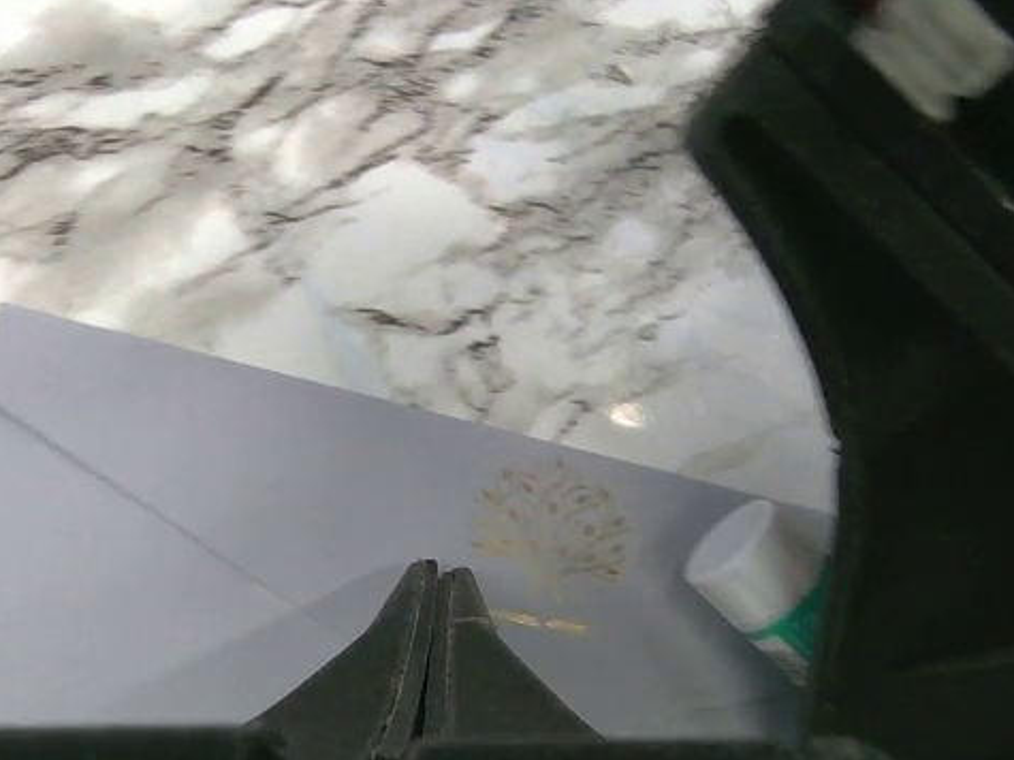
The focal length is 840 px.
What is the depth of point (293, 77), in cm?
18.3
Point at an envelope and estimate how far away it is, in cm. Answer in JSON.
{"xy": [156, 530], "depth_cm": 14.7}
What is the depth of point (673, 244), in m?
0.192
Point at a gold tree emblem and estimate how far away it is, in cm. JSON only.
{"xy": [545, 519], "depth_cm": 16.4}
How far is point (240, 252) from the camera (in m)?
0.168
